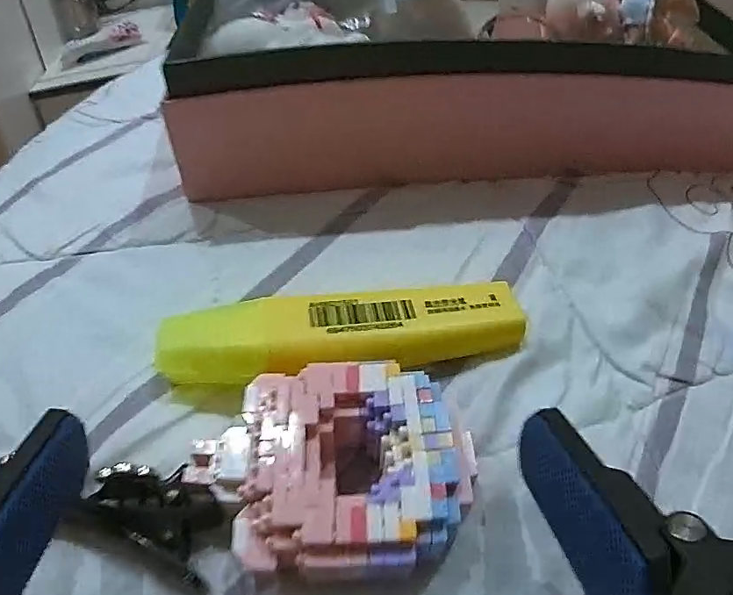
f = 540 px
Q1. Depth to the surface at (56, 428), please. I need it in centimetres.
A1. 9.1

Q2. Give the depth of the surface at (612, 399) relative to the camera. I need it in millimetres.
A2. 141

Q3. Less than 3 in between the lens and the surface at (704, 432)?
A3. no

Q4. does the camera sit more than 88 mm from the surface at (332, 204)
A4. yes

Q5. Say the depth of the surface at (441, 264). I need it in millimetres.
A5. 177

